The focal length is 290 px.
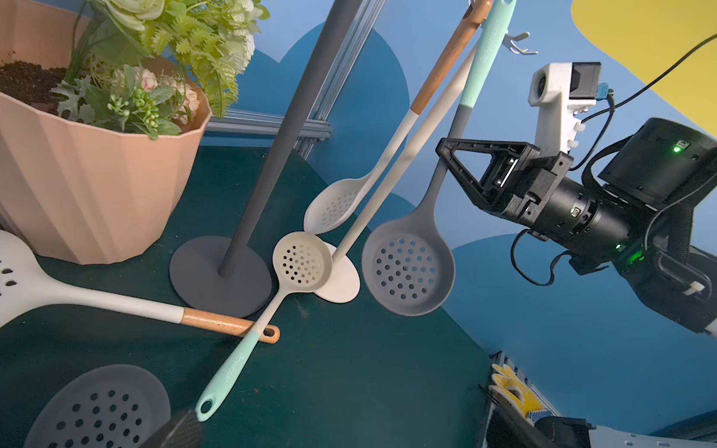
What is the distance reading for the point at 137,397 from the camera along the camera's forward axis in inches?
9.33

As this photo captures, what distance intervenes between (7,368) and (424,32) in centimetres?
76.1

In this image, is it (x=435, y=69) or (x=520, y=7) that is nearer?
(x=435, y=69)

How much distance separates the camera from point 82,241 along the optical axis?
0.905 ft

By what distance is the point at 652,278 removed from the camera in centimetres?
27.5

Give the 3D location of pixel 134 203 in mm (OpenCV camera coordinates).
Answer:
(-217, -18, 272)

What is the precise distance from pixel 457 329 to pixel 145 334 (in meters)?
0.586

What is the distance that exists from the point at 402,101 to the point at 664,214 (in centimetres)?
50.7

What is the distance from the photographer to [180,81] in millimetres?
300

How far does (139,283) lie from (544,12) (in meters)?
0.726

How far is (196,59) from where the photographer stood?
232 mm

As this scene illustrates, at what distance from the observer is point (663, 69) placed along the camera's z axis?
485 millimetres

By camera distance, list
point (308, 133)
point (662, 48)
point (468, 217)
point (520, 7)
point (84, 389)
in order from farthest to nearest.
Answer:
point (308, 133) → point (468, 217) → point (520, 7) → point (662, 48) → point (84, 389)

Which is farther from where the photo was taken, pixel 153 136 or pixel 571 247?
pixel 571 247

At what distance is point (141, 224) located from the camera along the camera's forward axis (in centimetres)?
30.4

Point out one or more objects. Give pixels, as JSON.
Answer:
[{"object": "grey skimmer", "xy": [405, 272]}]

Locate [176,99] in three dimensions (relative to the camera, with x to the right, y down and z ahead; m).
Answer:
(-0.183, -0.116, 0.293)

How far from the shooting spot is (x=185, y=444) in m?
0.070
